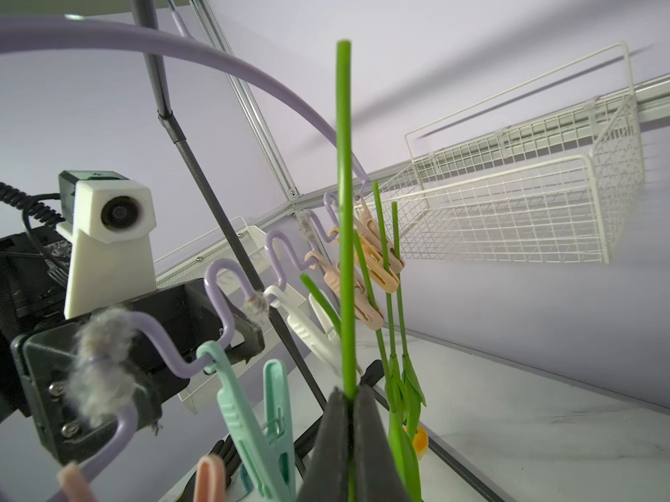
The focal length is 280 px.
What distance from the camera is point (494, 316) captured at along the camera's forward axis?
52.3 centimetres

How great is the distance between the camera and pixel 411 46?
15.42 inches

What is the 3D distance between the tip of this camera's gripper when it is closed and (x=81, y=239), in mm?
178

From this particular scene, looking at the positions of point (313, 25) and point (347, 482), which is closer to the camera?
point (347, 482)

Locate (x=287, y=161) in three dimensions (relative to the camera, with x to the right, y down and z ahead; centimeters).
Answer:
(-13.5, -24.2, 81.2)

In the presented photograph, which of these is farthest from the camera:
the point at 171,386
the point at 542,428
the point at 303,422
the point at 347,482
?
the point at 303,422

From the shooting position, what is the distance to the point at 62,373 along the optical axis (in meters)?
0.15

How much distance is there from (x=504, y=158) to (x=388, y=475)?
387 millimetres

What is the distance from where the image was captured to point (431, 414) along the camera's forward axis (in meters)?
0.52

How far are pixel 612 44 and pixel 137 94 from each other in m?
0.84

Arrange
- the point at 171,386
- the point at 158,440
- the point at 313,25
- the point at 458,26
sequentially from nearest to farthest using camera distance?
the point at 171,386 < the point at 458,26 < the point at 313,25 < the point at 158,440

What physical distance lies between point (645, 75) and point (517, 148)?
11.5 cm

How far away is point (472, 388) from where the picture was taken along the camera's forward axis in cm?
51.9

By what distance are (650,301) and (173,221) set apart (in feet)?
2.90

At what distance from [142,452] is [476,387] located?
757mm

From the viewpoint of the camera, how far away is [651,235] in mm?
301

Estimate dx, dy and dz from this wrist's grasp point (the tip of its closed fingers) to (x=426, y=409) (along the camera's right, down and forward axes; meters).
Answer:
(0.168, 0.229, 0.433)

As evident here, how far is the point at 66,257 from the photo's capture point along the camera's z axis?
0.726ft

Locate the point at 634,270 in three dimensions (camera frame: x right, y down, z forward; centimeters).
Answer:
(37.0, 2.3, 32.9)

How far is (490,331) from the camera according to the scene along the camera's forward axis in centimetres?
54.6

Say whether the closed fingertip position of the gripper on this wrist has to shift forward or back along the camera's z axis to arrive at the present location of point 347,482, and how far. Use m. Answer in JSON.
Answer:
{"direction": "back", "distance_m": 0.030}

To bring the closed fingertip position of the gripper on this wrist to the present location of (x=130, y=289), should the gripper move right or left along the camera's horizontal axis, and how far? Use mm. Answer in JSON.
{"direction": "left", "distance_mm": 146}

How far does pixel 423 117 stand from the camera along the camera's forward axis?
429mm

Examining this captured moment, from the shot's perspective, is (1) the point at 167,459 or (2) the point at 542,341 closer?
(2) the point at 542,341

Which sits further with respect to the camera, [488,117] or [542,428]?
[542,428]

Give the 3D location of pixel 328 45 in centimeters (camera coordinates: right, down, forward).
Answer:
(-1.1, -34.7, 50.3)

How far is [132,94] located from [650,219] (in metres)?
0.94
